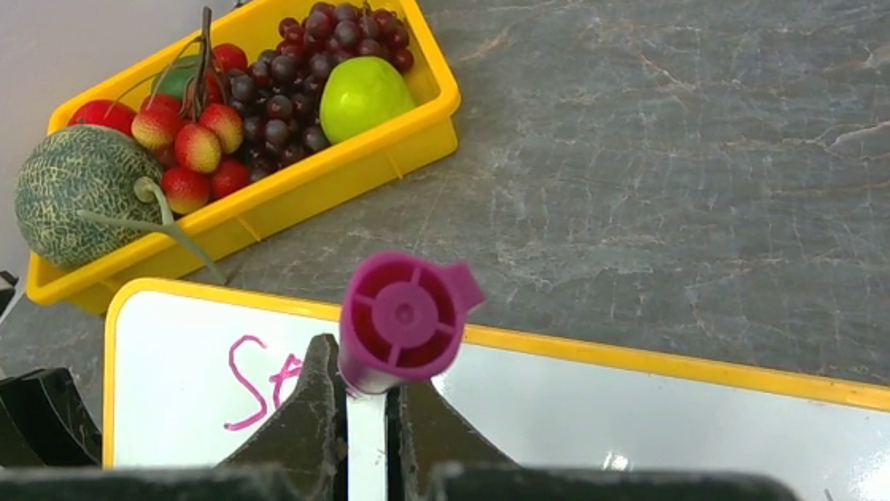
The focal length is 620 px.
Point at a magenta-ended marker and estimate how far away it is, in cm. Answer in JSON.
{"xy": [407, 306], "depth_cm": 7.9}
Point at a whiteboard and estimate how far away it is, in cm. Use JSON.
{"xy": [202, 358], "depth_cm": 24.9}
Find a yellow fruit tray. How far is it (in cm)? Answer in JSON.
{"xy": [415, 139], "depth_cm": 45.2}
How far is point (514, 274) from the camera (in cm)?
41.2
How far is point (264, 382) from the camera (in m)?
0.236
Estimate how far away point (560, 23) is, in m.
0.512
